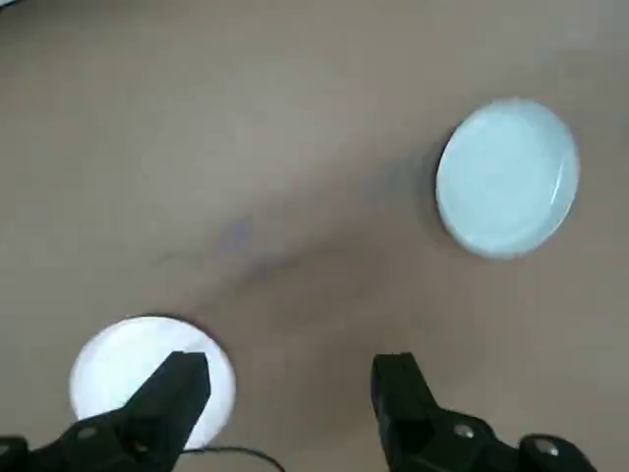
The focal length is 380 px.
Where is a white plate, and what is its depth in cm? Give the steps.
Location: (507, 174)
Edge pixels: (471, 251), (543, 107)
Apparent span = √((543 - 471)² + (251 - 107)²) = 161 px
Real span ≈ 19.5 cm
Depth = focal length · real span / apparent span = 380 · 19.5 / 161 = 46.0 cm
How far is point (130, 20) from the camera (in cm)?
40.4
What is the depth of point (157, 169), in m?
0.429
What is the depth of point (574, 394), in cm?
53.5
